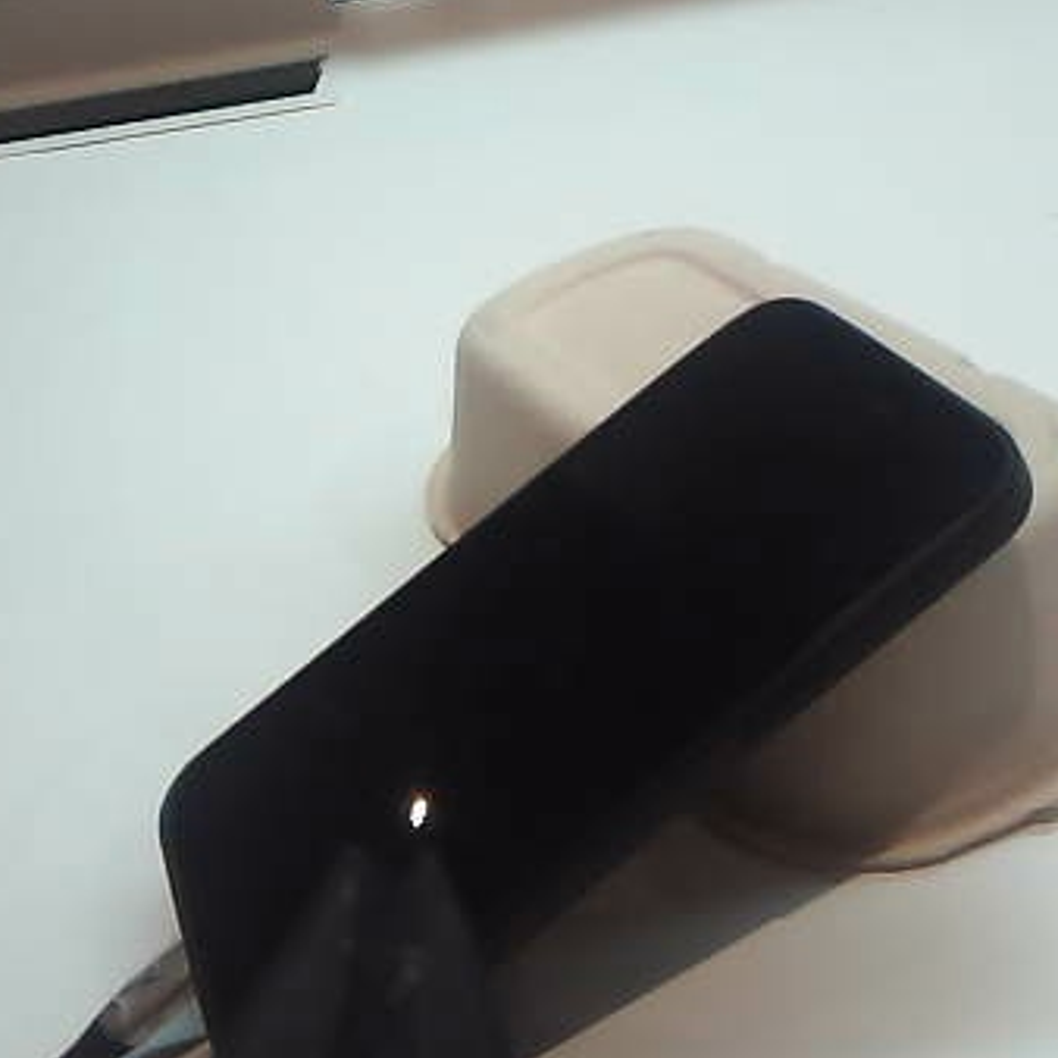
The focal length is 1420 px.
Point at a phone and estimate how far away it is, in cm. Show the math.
Location: (674, 590)
Edges: (197, 981), (929, 379)
Size in the image = sqrt((929 - 197)^2 + (981 - 379)^2) = 948 px
Real size ≈ 16.3 cm
Distance from the camera = focal length * real size / size in the image = 1420 * 16.3 / 948 = 24.4 cm
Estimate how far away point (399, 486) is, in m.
0.388
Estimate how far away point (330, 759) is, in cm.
25.6
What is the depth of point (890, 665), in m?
0.249
